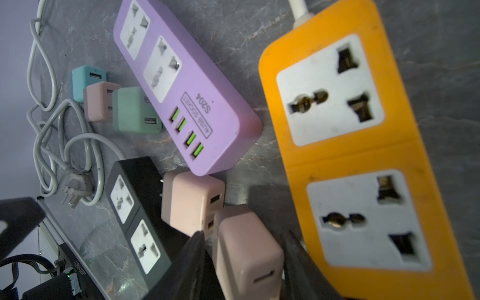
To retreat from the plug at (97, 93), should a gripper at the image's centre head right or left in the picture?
Right.
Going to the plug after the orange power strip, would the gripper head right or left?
Left.
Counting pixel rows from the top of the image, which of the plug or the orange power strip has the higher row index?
The orange power strip.
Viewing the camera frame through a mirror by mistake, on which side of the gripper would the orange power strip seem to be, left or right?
Left.
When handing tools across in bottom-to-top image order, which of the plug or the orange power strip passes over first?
The orange power strip.
